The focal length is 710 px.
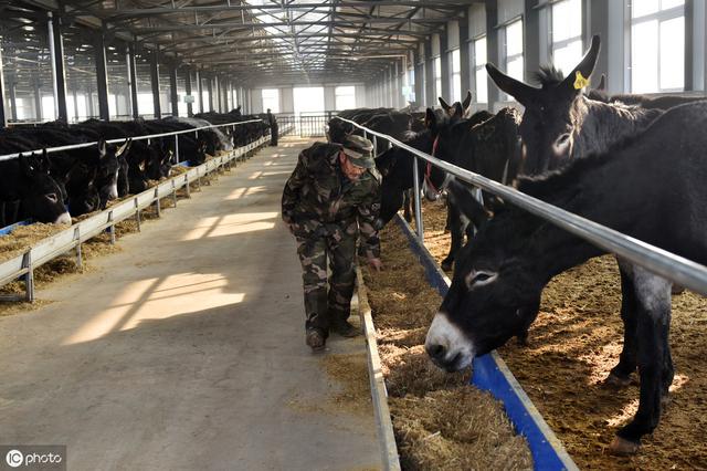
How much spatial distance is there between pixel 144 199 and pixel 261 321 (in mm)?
6077

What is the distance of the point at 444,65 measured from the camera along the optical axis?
2983 centimetres

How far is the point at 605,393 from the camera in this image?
14.0 feet

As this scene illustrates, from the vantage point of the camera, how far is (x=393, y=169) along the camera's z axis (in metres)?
9.02

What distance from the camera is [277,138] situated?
39250 mm

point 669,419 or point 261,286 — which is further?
point 261,286

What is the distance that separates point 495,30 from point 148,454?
64.0 ft

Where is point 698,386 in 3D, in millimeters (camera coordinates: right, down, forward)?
(2069, 904, 4277)

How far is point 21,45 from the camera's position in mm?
32344

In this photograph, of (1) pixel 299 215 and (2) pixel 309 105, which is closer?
(1) pixel 299 215

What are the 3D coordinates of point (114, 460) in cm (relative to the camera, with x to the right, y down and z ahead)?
(-129, 121, 384)

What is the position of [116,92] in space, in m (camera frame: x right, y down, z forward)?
(-20.77, -12.54, 62.56)

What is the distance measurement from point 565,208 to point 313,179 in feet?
8.85

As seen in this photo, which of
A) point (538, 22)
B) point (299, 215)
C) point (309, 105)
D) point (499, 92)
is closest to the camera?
point (299, 215)

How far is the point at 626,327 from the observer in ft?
14.5

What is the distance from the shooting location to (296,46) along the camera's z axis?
127ft

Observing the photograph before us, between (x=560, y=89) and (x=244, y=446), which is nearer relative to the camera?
(x=244, y=446)

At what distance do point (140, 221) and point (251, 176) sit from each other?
888 centimetres

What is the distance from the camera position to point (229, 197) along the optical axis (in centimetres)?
1562

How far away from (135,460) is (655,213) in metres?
2.93

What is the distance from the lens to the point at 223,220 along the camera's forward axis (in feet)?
40.3

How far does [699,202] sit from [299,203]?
314 cm

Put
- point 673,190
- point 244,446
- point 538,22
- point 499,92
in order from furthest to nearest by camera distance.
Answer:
point 499,92, point 538,22, point 244,446, point 673,190
